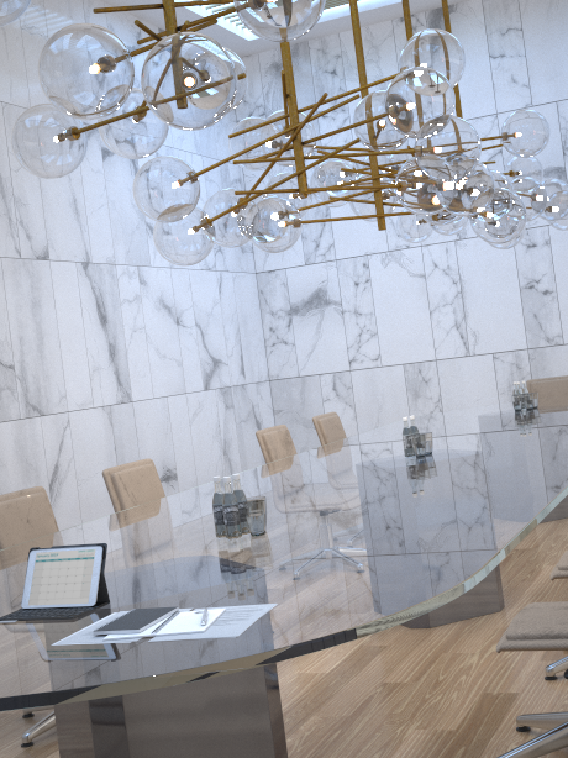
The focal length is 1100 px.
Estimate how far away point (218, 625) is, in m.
2.540
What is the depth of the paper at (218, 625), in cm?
254.1
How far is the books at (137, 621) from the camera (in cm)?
261.8
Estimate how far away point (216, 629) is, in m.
2.540
